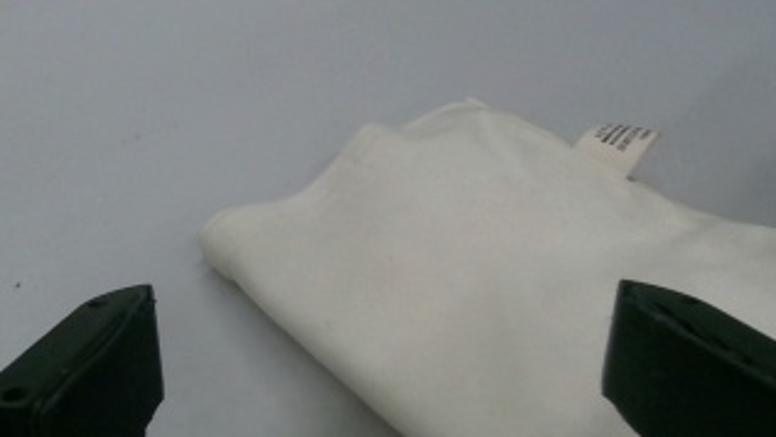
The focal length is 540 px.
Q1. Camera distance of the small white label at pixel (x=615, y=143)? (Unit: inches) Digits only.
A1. 7.3

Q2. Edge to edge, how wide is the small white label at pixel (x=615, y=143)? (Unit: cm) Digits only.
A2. 2.0

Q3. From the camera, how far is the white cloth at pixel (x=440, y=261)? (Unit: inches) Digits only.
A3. 6.4

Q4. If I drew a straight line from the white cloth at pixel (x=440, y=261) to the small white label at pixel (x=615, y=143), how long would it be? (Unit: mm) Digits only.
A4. 83

